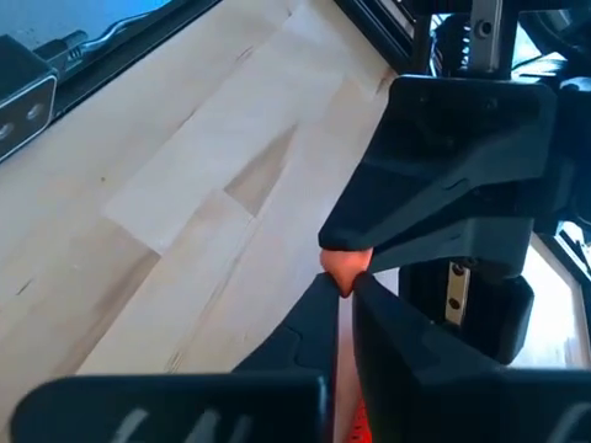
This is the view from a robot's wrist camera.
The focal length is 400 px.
Please tell me the depth of the surface at column 5, row 208 as seen from the camera. Measure in inches.
Answer: Approximately 7.9 inches.
Please tell me the depth of the surface at column 273, row 236 as seen from the camera. Measure in inches.
Answer: Approximately 11.9 inches.
Please tell me the depth of the surface at column 78, row 266 as seen from the camera. Measure in inches.
Answer: Approximately 8.3 inches.
Please tell me the depth of the surface at column 303, row 289 as seen from the camera. Measure in inches.
Answer: Approximately 11.8 inches.
Please tell me the depth of the surface at column 52, row 188 as seen from the camera. Measure in inches.
Answer: Approximately 8.6 inches.
Please tell me the depth of the surface at column 217, row 326 as seen from the camera. Measure in inches.
Answer: Approximately 9.7 inches.
